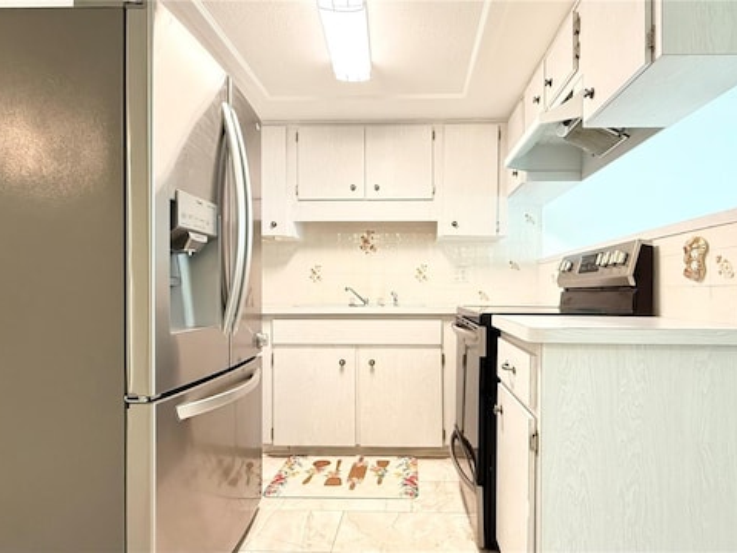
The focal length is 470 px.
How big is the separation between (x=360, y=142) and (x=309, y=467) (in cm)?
199

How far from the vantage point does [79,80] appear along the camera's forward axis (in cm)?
116

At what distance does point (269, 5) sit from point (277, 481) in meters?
2.19

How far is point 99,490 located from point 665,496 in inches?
52.6

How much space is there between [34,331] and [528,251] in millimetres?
2841

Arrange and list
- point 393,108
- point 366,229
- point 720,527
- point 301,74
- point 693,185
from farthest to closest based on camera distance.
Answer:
1. point 366,229
2. point 393,108
3. point 301,74
4. point 693,185
5. point 720,527

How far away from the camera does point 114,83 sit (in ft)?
3.77

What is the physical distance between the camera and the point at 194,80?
52.0 inches

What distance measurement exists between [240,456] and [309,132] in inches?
81.5

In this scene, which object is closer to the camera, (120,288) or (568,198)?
(120,288)

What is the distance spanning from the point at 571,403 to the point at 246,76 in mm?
2155

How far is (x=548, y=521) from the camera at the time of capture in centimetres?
107

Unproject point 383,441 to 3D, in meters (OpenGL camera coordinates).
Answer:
(0.09, -0.97, -2.75)

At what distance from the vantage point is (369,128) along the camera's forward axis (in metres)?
3.01

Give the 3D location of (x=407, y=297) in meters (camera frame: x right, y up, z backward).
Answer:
(0.28, -0.14, -3.28)

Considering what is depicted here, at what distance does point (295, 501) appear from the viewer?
221 cm

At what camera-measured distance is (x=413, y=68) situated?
89.1 inches

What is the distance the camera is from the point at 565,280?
85.7 inches

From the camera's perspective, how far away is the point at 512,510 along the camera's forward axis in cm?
136

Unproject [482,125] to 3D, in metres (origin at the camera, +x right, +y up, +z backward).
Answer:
(0.73, 0.96, -2.96)

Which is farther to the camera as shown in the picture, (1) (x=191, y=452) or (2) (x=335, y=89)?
(2) (x=335, y=89)

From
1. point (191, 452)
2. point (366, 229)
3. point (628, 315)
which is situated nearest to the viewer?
point (191, 452)
